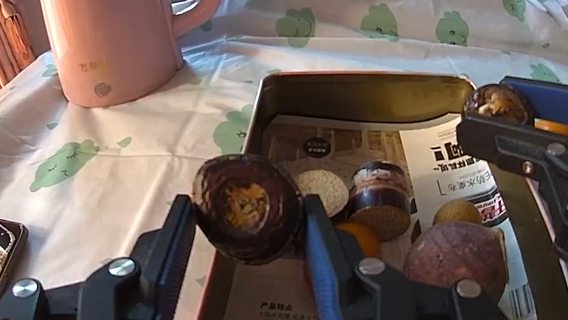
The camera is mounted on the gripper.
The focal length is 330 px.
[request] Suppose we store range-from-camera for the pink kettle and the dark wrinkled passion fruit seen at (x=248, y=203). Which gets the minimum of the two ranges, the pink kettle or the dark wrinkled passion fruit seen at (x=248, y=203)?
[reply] the dark wrinkled passion fruit
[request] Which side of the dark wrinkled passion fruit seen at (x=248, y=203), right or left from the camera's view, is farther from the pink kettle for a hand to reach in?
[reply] right
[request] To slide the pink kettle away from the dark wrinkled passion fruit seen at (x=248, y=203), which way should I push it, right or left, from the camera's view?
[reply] left
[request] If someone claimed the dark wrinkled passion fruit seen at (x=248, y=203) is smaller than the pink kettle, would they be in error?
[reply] no
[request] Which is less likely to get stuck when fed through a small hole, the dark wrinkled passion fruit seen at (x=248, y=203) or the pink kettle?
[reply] the dark wrinkled passion fruit
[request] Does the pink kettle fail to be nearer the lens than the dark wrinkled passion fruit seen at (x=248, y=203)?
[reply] yes
